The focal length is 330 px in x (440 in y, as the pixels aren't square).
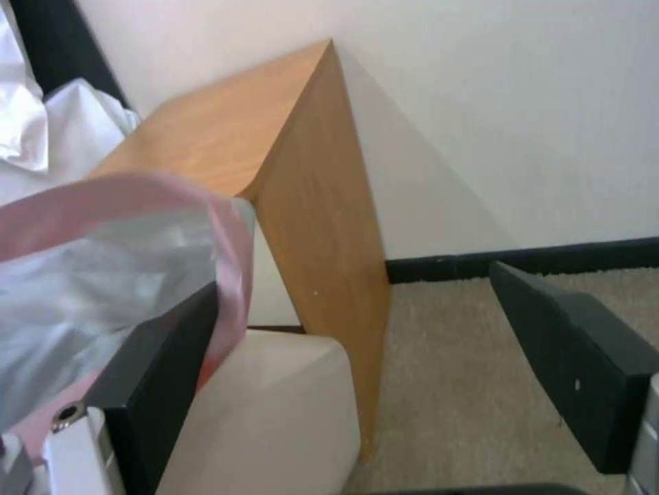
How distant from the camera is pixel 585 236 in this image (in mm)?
617

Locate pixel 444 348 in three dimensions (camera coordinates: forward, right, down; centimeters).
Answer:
(65.7, 22.6, 14.7)

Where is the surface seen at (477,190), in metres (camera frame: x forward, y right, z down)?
(0.628, 0.279, -0.084)

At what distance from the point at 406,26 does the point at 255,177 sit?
33.8cm

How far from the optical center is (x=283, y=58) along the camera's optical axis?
0.573 m

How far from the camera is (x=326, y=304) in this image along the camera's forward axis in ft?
1.537

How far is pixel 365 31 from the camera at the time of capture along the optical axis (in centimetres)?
53.5

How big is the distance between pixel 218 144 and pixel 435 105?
36.3 centimetres

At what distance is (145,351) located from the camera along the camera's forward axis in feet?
0.285

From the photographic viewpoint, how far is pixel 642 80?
0.471 metres

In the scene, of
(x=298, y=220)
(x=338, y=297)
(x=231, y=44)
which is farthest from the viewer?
(x=231, y=44)

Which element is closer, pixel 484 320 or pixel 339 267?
pixel 339 267

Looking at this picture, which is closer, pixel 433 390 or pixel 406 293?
pixel 433 390

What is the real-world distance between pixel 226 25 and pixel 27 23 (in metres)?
0.353

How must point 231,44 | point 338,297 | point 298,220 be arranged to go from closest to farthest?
point 298,220 → point 338,297 → point 231,44

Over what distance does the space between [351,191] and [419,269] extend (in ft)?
0.867

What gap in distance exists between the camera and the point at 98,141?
646 millimetres

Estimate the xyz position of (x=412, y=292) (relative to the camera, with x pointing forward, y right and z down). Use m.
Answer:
(0.761, 0.189, 0.074)

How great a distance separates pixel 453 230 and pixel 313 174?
36.9cm

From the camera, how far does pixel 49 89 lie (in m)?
0.630

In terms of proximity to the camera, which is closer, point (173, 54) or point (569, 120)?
point (569, 120)

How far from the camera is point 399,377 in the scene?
2.136 feet

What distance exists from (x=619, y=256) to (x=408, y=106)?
1.464 ft
